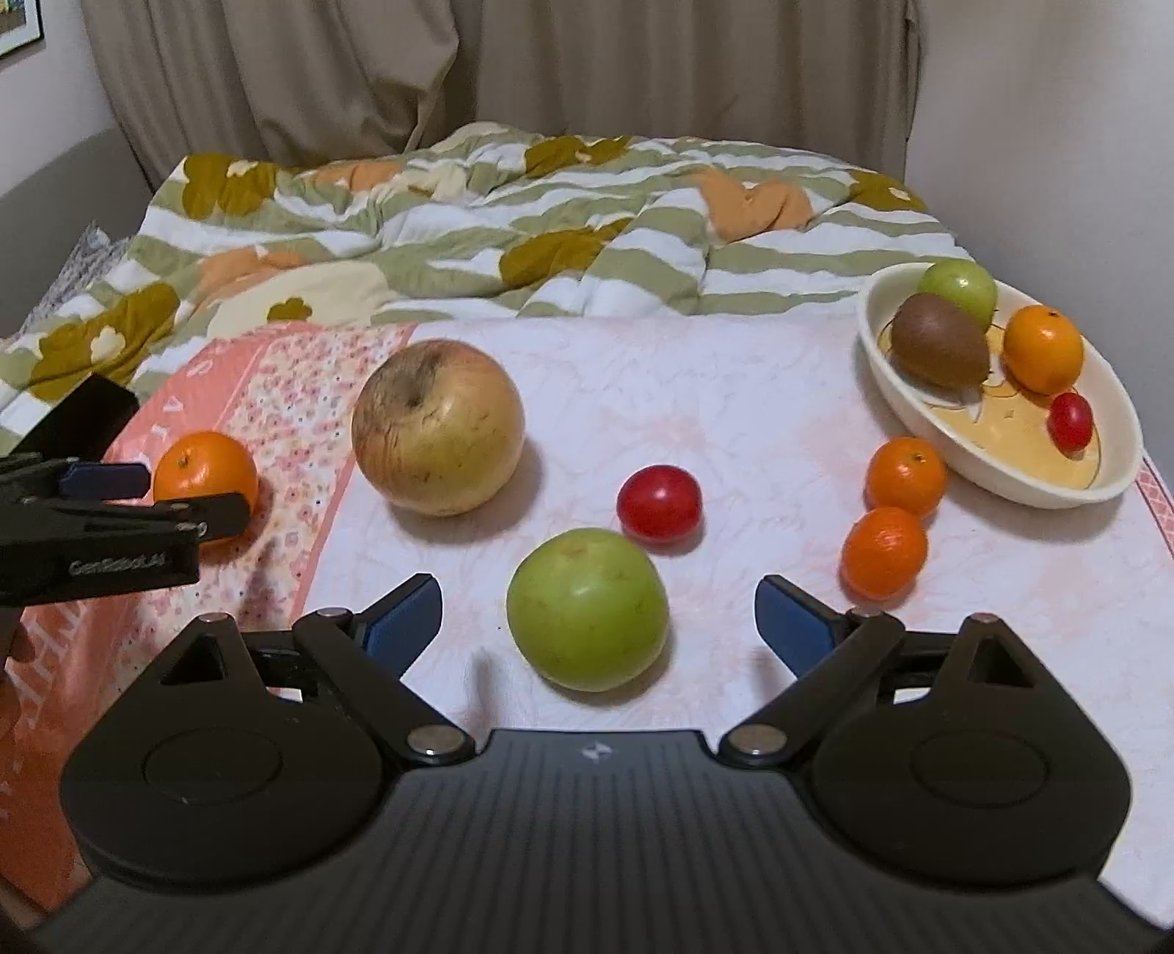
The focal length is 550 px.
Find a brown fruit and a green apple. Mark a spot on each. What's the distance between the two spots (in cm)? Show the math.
Brown fruit: at (939, 343), depth ≈ 24.4 cm
Green apple: at (585, 601), depth ≈ 15.7 cm
Difference in the image plane ≈ 21.0 cm
Depth difference = 24.4 - 15.7 = 8.7 cm
Distance = √(difference in the image plane² + depth difference²) = √(21.0² + 8.7²) = 22.7 cm
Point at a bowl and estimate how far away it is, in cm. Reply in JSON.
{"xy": [902, 398], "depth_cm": 22.2}
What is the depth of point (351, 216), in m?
0.821
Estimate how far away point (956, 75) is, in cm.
75.6
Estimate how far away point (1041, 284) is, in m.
0.698
